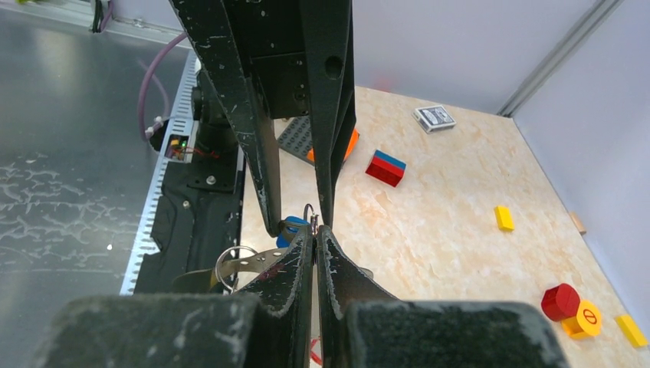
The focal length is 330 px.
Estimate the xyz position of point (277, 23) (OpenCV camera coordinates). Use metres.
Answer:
(-0.021, -0.072, 0.145)

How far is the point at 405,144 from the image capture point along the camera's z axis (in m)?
0.706

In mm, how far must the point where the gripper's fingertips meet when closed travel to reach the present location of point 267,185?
34

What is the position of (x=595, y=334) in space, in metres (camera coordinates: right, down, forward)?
(0.425, 0.233, 0.516)

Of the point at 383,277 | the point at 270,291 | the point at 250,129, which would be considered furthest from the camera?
the point at 383,277

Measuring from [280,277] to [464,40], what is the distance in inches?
33.27

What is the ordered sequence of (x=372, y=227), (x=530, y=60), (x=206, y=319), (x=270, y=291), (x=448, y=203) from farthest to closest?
1. (x=530, y=60)
2. (x=448, y=203)
3. (x=372, y=227)
4. (x=270, y=291)
5. (x=206, y=319)

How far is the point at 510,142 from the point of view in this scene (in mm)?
836

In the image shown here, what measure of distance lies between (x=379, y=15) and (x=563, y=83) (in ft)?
1.611

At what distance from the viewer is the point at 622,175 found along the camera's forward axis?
66.1 cm

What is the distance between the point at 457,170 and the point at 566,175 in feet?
0.960

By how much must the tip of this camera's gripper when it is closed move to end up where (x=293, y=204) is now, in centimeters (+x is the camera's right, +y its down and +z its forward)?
(-4.7, 0.8, 38.4)

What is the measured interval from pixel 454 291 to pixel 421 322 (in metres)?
0.551

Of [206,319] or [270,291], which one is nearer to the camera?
[206,319]

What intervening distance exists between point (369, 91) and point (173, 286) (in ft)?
1.944

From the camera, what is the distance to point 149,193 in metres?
0.467

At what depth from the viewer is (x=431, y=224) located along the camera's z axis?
59.3 centimetres

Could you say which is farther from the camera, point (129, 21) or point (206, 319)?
point (129, 21)

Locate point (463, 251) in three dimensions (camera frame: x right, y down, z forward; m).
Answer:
(0.242, 0.115, 0.578)

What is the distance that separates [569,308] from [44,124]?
0.860 metres

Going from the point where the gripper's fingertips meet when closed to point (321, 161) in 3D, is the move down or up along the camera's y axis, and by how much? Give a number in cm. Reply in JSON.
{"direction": "up", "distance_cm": 3.2}

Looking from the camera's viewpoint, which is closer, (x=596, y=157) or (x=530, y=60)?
(x=596, y=157)

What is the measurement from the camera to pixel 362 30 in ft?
2.389

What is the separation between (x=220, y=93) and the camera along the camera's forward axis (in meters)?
0.148

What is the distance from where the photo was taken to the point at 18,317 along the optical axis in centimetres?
34.3

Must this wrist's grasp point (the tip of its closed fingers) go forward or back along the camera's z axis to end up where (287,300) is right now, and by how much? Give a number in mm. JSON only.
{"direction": "back", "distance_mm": 78}

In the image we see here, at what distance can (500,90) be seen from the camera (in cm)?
89.9
